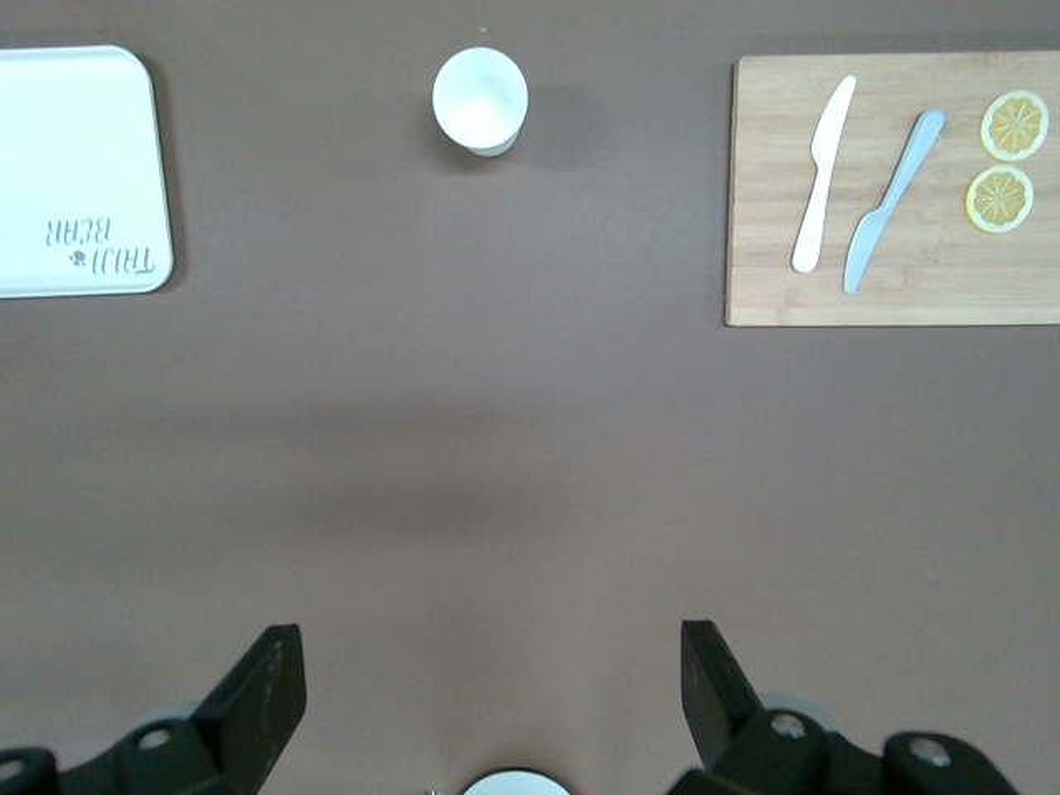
How much is the width of the cup at (481, 98) (inches)? A rough figure will do. Digits only.
Answer:
3
Range to the cup at (481, 98) (inches)? A rough figure will do. Digits only.
Answer:
21
